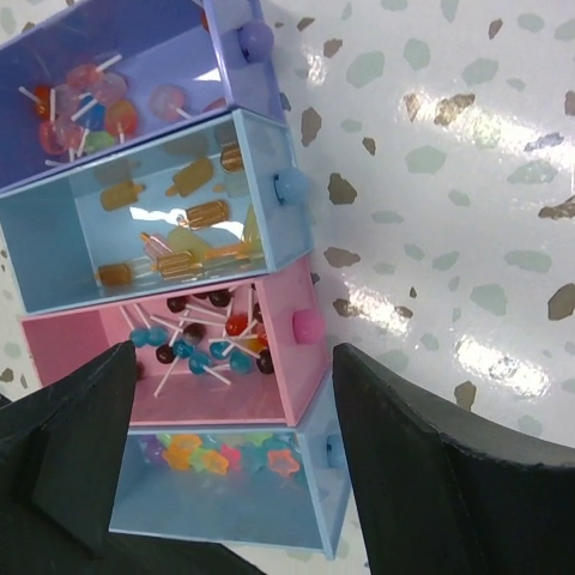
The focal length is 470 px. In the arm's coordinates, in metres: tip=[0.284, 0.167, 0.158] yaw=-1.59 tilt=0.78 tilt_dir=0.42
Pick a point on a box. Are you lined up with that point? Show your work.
Box: pixel (135, 29)
Spot straight below the gripper: (330, 281)
Gap right in the picture ≈ -0.109 m
Gap up in the picture ≈ 0.145 m
Picture right, in the arm's axes = (cos(yaw), sin(yaw)) = (cos(-1.59), sin(-1.59)) = (-0.019, -1.000)
Picture up, in the arm's axes = (-sin(yaw), cos(yaw)) = (1.000, -0.019)
Move = gap right · picture right + gap up · picture up = -0.109 · (-0.019, -1.000) + 0.145 · (1.000, -0.019) = (0.147, 0.106) m
Goal = tip + move = (0.284, 0.167) + (0.147, 0.106) = (0.431, 0.273) m
Distance to move = √(0.147² + 0.106²) = 0.181 m
Lined up (within 0.02 m)? 0.181 ≥ 0.02, so no
